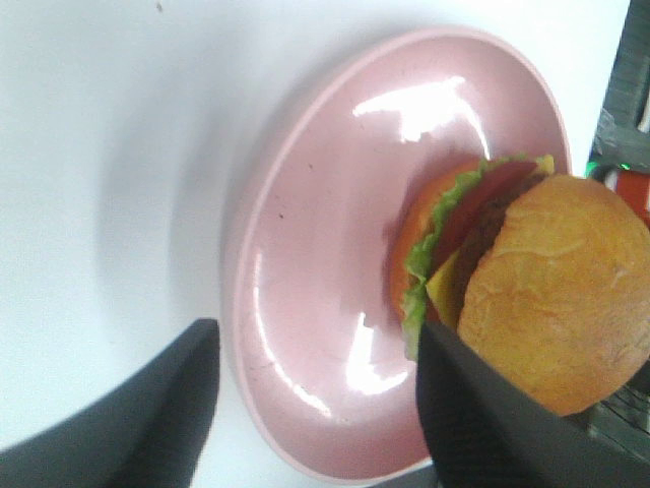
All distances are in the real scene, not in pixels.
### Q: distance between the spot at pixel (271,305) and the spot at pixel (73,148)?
Going straight from the spot at pixel (271,305) to the spot at pixel (73,148) covers 102 mm.

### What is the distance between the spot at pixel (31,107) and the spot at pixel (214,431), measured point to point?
Going straight from the spot at pixel (31,107) to the spot at pixel (214,431) covers 149 mm.

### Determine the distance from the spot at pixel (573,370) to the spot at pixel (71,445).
The real-world distance between the spot at pixel (573,370) and the spot at pixel (71,445) is approximately 181 mm.

